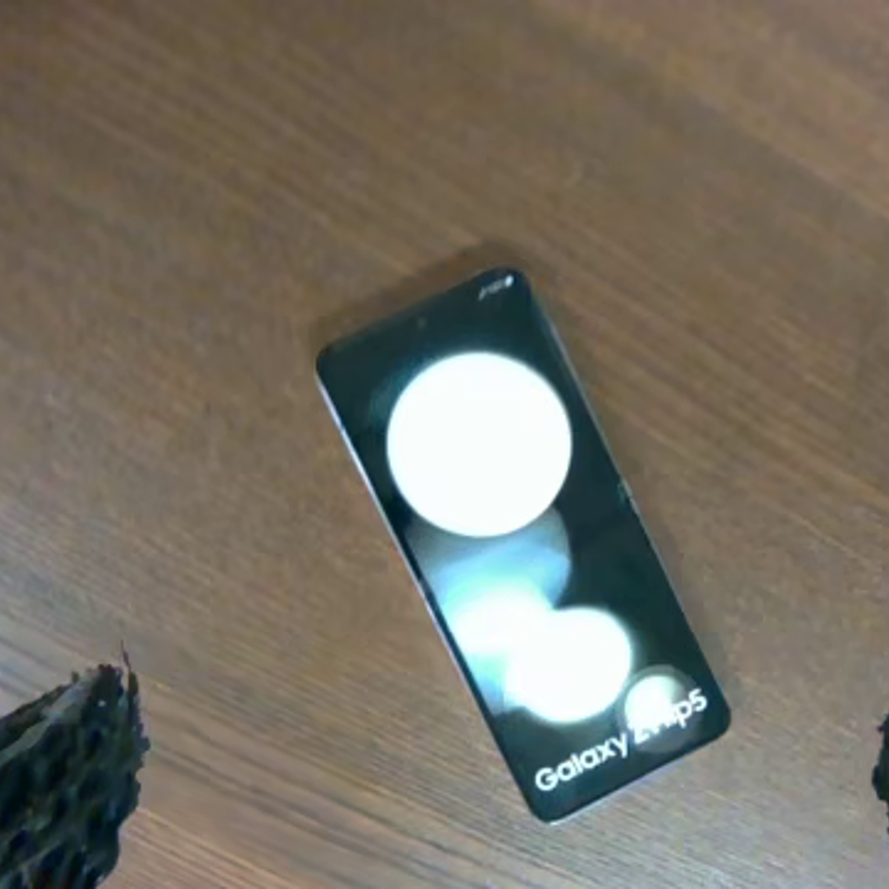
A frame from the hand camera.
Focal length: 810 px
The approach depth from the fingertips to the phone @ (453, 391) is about 0.161 metres.
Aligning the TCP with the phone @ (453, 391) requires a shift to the left.
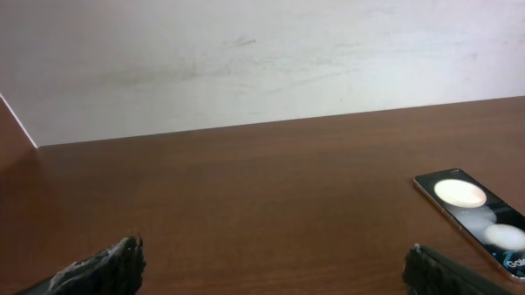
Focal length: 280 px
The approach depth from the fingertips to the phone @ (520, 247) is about 0.141 metres.
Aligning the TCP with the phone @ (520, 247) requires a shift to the right.
